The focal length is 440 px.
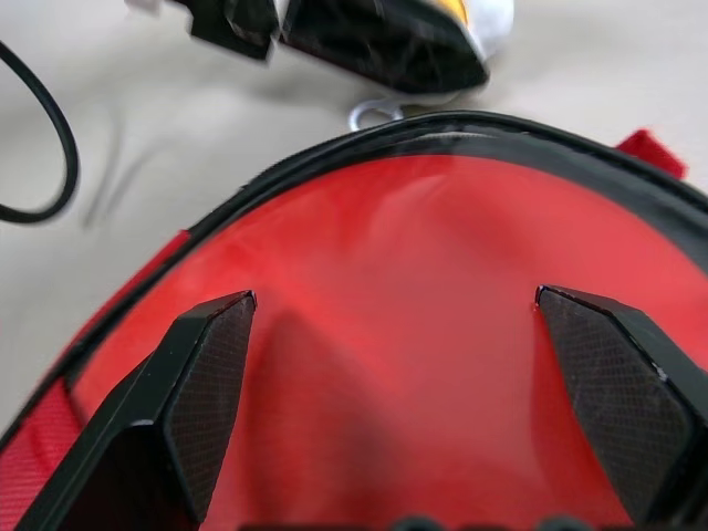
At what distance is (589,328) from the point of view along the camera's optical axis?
0.270 feet

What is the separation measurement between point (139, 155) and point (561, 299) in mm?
187

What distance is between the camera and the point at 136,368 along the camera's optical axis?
0.227 feet

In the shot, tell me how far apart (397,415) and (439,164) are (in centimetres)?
7.7

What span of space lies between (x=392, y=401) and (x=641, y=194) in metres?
0.093

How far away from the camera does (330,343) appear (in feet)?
0.344

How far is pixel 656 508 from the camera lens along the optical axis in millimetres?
65

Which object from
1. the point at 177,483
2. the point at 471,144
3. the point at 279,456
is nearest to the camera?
the point at 177,483

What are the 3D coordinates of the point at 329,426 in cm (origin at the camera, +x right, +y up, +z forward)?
(-0.4, -3.5, 9.6)

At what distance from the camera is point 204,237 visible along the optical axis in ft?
0.445

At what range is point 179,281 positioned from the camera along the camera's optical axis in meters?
0.124

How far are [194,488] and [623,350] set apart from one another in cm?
7.3

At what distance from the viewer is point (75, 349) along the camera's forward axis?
0.117 metres

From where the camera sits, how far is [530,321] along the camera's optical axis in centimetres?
10.4

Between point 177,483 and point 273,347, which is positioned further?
point 273,347

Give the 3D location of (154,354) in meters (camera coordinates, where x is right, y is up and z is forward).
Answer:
(-0.031, -0.014, 0.070)

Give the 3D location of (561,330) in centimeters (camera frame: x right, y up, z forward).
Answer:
(4.5, -1.4, 9.2)

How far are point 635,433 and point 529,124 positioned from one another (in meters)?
0.107

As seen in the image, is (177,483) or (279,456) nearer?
(177,483)

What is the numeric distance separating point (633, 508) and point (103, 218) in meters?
0.195

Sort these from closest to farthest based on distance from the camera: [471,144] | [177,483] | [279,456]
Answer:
1. [177,483]
2. [279,456]
3. [471,144]

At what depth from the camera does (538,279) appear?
109 millimetres
